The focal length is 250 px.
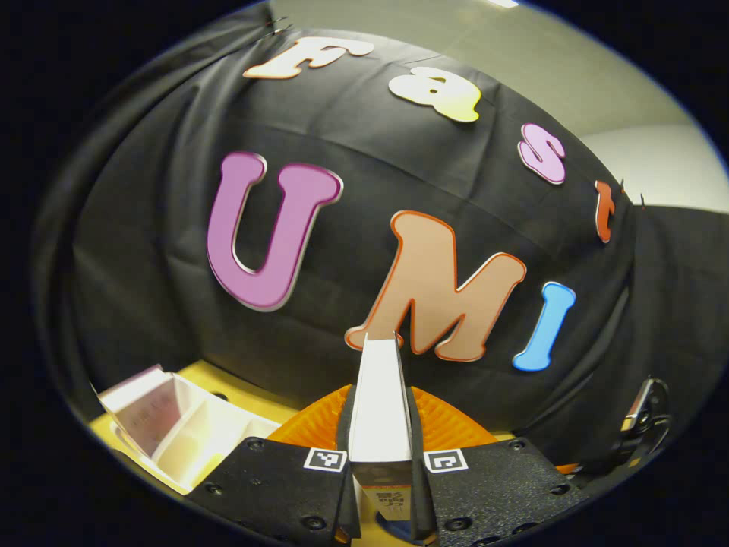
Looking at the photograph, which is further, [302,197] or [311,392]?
[311,392]

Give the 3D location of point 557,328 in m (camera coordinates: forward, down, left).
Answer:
(0.508, 0.176, -0.536)

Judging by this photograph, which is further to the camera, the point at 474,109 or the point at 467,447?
the point at 474,109

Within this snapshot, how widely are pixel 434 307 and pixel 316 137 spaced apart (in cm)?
45.2

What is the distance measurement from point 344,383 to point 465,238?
43.0cm

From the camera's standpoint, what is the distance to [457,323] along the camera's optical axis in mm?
463

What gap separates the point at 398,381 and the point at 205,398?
36.1 cm

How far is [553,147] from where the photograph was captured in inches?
16.71

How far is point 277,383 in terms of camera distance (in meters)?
0.49

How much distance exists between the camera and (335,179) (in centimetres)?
32.4

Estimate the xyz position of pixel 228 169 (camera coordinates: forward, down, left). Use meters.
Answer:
(0.404, -0.245, 0.289)

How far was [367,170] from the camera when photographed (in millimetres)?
419

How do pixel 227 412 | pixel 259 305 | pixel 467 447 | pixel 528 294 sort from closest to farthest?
pixel 467 447, pixel 227 412, pixel 259 305, pixel 528 294

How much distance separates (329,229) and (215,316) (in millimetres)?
333

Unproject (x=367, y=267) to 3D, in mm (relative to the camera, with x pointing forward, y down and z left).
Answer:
(432, -12, -4)

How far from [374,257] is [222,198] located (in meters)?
0.34

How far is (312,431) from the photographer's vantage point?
0.268ft

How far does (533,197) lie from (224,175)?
0.68 m

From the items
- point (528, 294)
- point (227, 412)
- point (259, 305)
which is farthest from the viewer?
point (528, 294)

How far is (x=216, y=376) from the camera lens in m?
0.54

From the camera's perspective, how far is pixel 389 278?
418 millimetres

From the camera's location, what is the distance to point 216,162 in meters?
0.41

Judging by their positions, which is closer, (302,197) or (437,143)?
(302,197)
